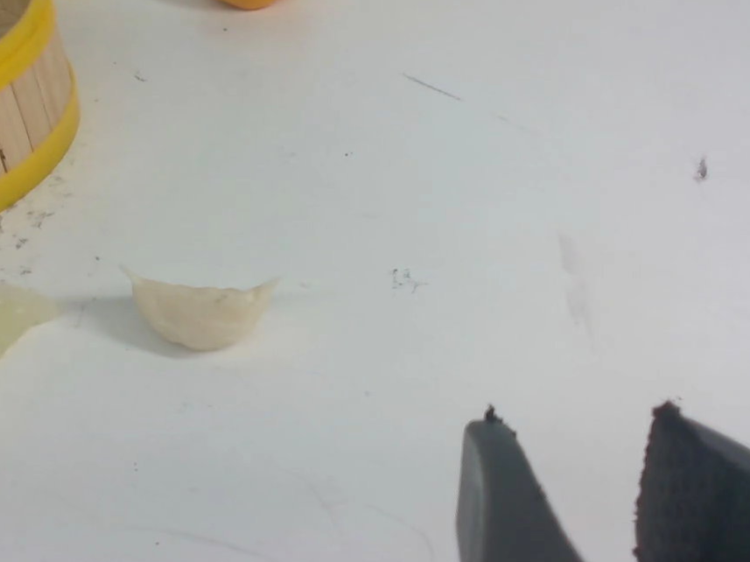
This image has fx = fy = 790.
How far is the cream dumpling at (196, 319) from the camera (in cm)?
28.8
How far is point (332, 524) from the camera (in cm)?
24.1
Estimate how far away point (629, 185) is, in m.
0.352
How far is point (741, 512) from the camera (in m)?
0.086
